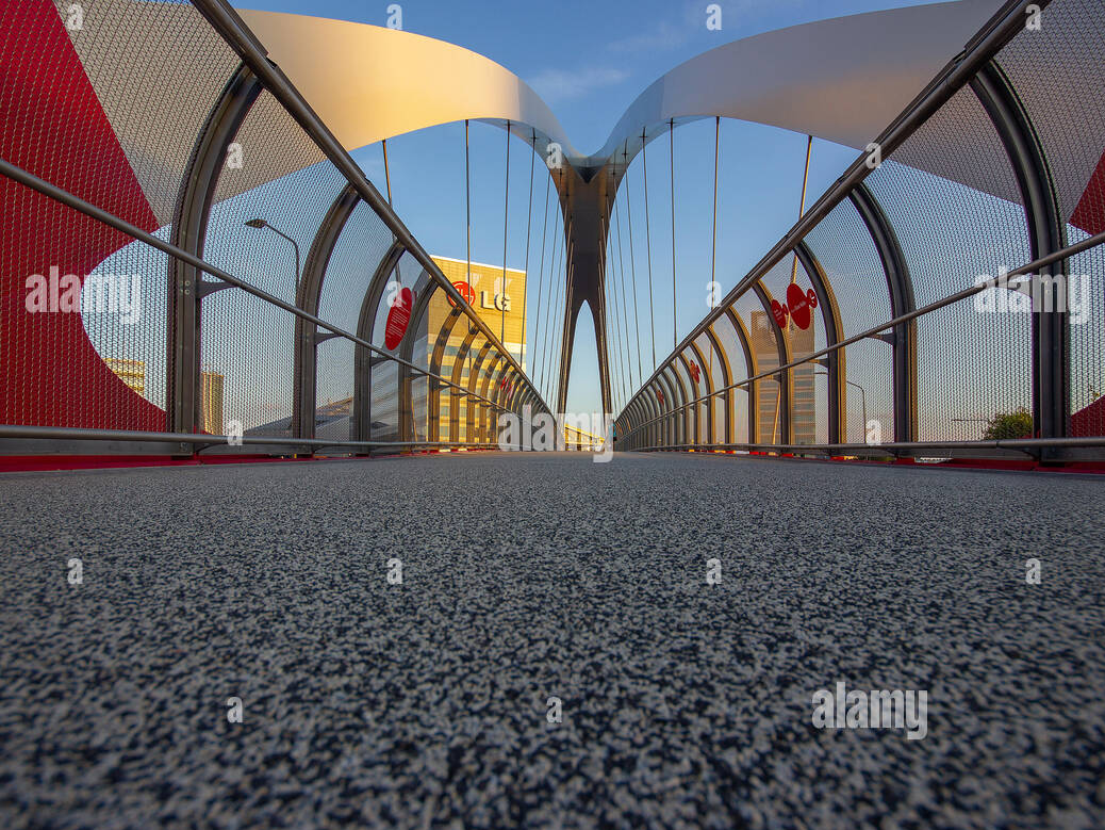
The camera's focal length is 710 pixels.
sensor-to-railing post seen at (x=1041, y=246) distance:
359 cm
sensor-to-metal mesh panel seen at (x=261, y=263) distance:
447 cm
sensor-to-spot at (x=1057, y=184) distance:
358 cm
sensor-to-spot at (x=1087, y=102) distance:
359 cm
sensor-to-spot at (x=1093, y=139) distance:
355 cm
